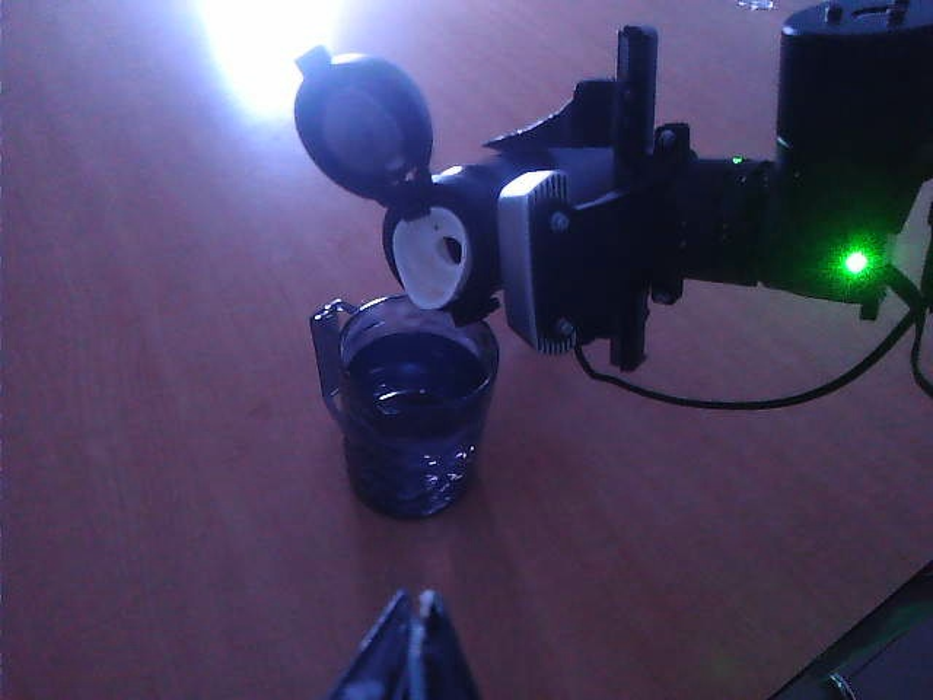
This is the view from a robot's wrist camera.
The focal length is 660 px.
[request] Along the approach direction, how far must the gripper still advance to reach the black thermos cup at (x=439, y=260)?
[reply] 21.4 cm.
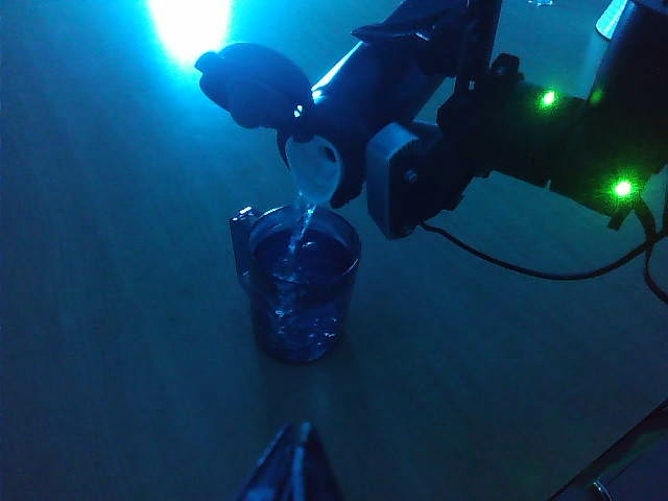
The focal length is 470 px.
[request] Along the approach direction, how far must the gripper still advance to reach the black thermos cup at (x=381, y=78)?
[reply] 23.9 cm.
